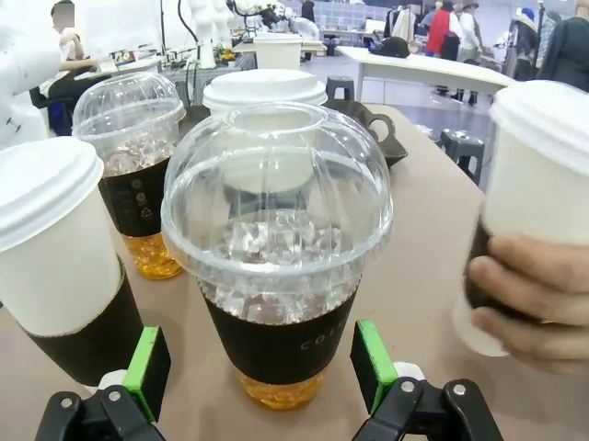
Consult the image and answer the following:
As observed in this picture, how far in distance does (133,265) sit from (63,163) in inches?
8.20

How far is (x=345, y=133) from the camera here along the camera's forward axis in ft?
0.35

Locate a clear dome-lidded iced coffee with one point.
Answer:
(277, 266)

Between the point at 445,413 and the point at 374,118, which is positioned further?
the point at 374,118

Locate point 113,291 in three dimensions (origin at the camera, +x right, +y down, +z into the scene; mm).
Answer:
(-95, 33, 156)

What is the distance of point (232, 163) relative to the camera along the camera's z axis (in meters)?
0.10

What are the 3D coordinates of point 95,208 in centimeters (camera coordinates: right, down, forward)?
(-9.2, -1.0, 13.5)

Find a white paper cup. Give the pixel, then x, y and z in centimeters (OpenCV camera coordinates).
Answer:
[51, 258], at (-10.0, 1.2, 11.1)

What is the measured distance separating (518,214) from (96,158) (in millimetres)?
202

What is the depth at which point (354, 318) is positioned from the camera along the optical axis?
0.26m

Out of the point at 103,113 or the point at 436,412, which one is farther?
the point at 103,113

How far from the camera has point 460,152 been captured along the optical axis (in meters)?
1.93

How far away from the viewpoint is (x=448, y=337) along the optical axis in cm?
23.9

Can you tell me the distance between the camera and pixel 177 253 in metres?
0.11

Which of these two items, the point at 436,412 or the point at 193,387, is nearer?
the point at 436,412

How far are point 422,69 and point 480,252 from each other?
5.726ft

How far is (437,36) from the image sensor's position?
14.893 ft

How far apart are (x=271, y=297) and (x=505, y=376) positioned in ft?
0.71

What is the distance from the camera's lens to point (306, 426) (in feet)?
0.61
